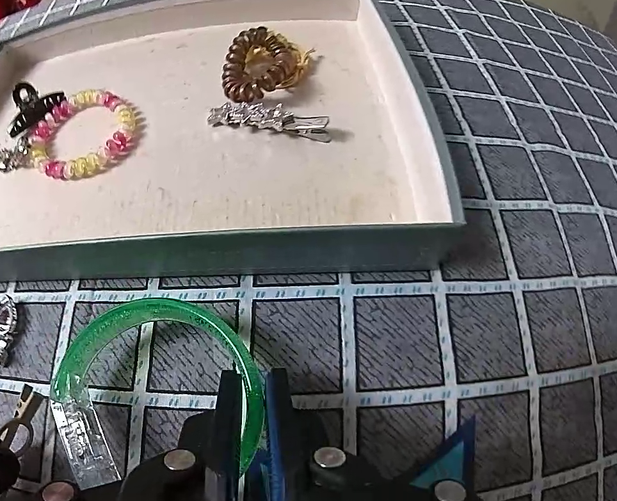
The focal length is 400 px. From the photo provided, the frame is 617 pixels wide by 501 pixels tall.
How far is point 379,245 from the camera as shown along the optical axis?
13.8 cm

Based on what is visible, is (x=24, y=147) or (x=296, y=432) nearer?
(x=296, y=432)

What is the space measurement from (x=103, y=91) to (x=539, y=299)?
0.844 feet

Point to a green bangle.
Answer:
[158, 311]

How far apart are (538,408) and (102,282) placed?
0.19m

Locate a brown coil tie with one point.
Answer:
(257, 65)

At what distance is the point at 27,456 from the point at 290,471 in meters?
0.12

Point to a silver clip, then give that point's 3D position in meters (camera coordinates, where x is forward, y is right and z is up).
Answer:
[270, 119], at (0.189, -0.017, 0.065)

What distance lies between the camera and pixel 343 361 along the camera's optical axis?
141 millimetres

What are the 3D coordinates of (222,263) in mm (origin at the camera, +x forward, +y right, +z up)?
(144, -32, -5)

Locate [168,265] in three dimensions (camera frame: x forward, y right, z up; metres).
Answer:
(0.143, -0.053, -0.005)

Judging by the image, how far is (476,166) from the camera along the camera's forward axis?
0.19 metres

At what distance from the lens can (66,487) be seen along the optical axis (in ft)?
0.18

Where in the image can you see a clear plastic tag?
(84,446)

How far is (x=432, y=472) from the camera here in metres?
0.12

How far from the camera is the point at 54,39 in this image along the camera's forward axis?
23.2cm

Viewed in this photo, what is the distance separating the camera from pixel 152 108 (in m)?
0.20

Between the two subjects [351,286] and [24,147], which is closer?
[351,286]

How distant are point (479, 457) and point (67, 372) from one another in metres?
0.15

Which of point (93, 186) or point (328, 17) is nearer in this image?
point (93, 186)

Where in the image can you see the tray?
[158, 257]

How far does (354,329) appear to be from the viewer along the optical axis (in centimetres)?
14.8
